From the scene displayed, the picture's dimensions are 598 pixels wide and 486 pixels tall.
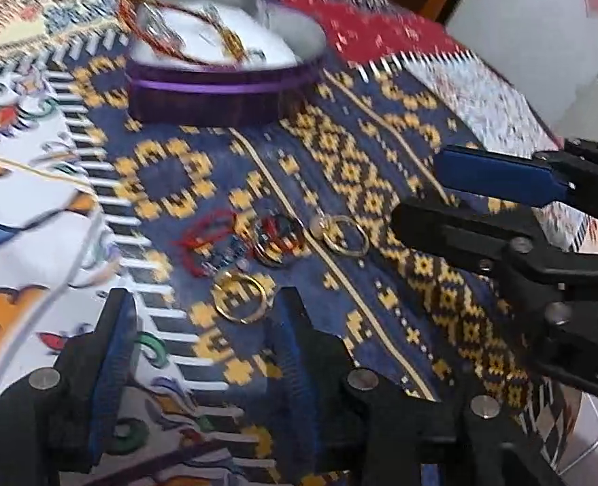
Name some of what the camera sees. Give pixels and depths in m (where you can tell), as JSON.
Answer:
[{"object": "dark beaded ring", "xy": [276, 233]}, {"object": "heart-shaped purple box", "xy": [225, 90], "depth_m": 0.169}, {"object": "red-and-gold bracelet", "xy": [177, 28]}, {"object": "gold ring", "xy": [239, 294]}]

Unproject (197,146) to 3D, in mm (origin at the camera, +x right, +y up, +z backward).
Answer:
(-45, 43, -178)

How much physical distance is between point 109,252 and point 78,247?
0.012 meters

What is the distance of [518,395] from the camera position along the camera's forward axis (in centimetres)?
15.5

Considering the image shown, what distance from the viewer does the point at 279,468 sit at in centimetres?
12.0

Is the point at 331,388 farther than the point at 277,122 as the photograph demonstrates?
No

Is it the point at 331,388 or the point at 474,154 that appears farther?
the point at 474,154

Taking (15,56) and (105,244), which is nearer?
(105,244)

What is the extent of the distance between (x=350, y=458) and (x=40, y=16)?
26.9 centimetres

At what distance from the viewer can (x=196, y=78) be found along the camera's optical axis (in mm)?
162

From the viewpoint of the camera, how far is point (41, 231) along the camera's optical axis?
138mm

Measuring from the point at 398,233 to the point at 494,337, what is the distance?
0.225 feet

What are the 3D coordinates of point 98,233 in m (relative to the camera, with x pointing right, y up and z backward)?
(-0.075, 0.002, -0.145)

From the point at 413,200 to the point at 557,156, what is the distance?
71mm

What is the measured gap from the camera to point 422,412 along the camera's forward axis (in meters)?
0.078

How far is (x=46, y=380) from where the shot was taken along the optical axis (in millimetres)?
71

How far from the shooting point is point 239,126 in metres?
0.188

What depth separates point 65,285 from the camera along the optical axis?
5.10 inches
